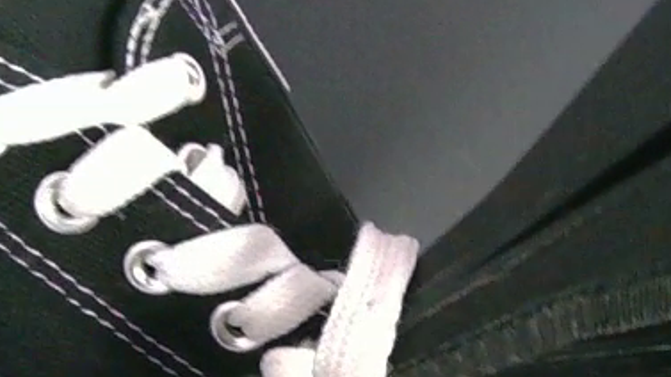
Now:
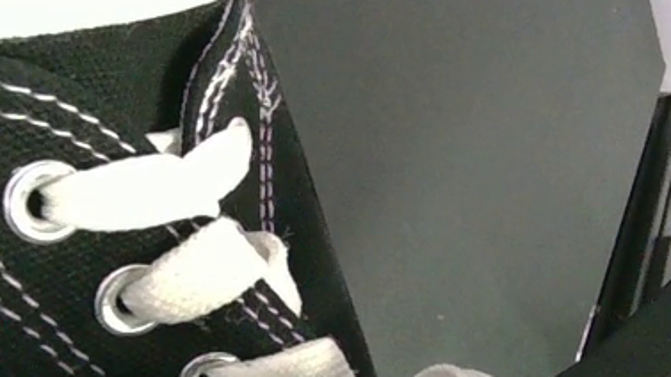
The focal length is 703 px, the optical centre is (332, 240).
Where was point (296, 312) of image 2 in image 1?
[226, 202]
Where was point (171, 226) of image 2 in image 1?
[83, 135]
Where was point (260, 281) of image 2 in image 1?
[177, 175]
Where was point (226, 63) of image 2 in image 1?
[151, 7]
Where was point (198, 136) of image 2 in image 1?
[129, 68]
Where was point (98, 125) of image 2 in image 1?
[5, 63]
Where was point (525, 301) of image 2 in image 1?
hidden
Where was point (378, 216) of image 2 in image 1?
[430, 148]
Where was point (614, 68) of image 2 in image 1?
out of view
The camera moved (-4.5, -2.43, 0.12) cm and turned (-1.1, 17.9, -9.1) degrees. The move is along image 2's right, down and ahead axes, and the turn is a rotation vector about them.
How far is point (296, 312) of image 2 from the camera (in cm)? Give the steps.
Match in image 1: (226, 202)
Lens distortion: small
Corrected for the turn = (226, 202) rotated by (1.1, -17.9, 9.1) degrees = (-8, 147)
Disparity in x = -8 − 296 = -304 px
Pixels from centre = -8 − 332 = -340 px
Depth = (focal length × move right − pixels from centre × move ahead) / disparity = (703 × (-4.5) − (-340) × 0.12) / (-304) = (-3163.5 − (-40.8)) / (-304) = -3122.7 / (-304) = 10.3 cm
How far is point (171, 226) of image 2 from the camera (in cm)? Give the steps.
Match in image 1: (83, 135)
Lens distortion: small
Corrected for the turn = (83, 135) rotated by (1.1, -17.9, 9.1) degrees = (-179, 36)
Disparity in x = -179 − 171 = -350 px
Pixels from centre = -179 − 332 = -511 px
Depth = (focal length × move right − pixels from centre × move ahead) / disparity = (703 × (-4.5) − (-511) × 0.12) / (-350) = (-3163.5 − (-61.32)) / (-350) = -3102.18 / (-350) = 8.9 cm
